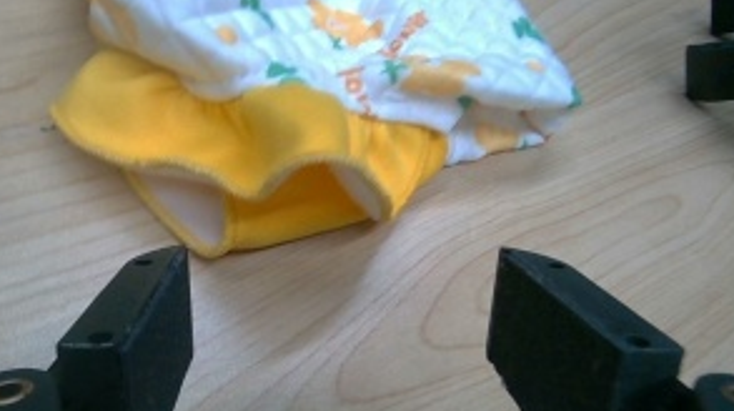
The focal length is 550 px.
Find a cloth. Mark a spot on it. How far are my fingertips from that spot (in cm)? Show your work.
Where the fingertips would meet: pixel (337, 292), depth: about 11.4 cm
Cloth: pixel (281, 93), depth: about 13.0 cm
Forward = object depth - fingertip depth = 13.0 - 11.4 = 1.6 cm
Right of the fingertips: about -1.2 cm
Down from the fingertips: about -4.6 cm
Total distance = sqrt(forward^2 + right^2 + down^2) = sqrt(1.6^2 + (-1.2)^2 + (-4.6)^2) = 5.0 cm
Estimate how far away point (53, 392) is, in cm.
6.6
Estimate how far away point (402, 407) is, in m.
0.14
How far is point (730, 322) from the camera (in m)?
0.17
